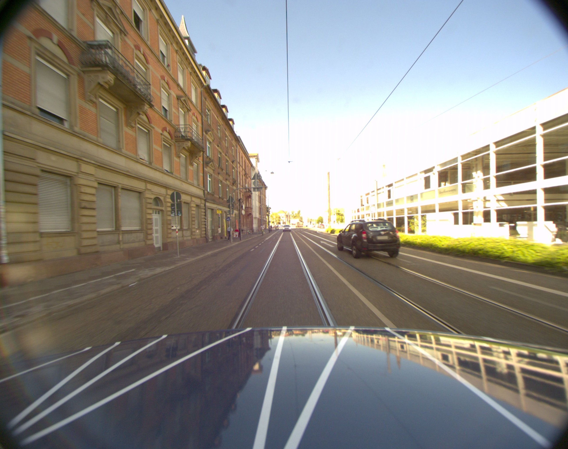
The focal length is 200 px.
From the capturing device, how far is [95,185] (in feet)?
26.2

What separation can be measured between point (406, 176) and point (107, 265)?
24147 millimetres

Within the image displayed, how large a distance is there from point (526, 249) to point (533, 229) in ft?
22.5

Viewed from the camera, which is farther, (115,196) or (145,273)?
(115,196)

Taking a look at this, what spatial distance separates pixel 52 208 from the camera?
6.63 meters

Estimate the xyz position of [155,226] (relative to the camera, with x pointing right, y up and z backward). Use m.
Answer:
(-7.77, 0.02, -11.94)

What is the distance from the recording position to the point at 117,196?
8978 millimetres

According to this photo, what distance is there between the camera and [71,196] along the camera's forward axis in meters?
7.08

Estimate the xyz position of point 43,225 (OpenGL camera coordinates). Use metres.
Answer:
(-7.77, 0.03, -6.41)

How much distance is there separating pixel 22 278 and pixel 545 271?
580 inches

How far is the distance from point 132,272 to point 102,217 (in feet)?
9.66

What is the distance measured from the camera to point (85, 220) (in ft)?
24.6

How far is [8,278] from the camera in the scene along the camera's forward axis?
209 inches

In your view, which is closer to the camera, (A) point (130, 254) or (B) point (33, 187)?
(B) point (33, 187)

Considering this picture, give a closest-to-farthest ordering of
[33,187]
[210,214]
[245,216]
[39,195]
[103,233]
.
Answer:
1. [33,187]
2. [39,195]
3. [103,233]
4. [210,214]
5. [245,216]

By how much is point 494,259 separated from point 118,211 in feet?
50.2

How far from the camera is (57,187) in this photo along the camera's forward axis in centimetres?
683

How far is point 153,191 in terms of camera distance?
11368 mm

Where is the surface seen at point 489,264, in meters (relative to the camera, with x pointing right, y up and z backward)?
(7.37, -1.36, -7.21)

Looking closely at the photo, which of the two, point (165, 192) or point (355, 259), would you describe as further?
point (165, 192)

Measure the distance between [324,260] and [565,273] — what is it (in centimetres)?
675

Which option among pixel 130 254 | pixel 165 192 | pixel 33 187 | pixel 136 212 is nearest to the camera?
pixel 33 187

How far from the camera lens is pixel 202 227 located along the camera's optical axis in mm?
17607
